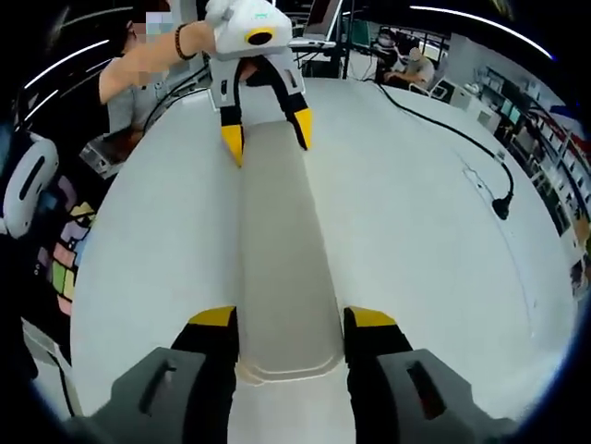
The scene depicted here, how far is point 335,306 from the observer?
9.5cm

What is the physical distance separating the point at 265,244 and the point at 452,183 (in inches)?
10.27

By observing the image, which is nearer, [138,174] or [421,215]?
[421,215]

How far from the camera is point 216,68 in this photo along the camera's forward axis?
0.148 metres

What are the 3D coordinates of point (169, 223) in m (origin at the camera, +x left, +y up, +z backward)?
(0.120, -0.002, -0.163)

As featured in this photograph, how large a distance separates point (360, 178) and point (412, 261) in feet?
0.330

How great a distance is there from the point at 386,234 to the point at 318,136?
0.162 meters

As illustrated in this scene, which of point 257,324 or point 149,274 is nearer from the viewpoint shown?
point 257,324

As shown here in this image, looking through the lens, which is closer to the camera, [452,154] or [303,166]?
[303,166]

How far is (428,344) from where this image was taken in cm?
9.8

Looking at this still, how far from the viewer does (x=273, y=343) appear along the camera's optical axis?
0.268 feet

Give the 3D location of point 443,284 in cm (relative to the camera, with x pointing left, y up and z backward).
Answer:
(-13.1, -5.4, -12.5)

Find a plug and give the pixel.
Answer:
(499, 205)

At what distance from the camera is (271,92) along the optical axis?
367 mm

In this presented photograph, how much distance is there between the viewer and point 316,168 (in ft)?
0.669

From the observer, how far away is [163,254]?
0.471 feet

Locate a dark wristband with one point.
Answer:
(177, 42)

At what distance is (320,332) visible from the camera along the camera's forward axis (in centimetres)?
8.5
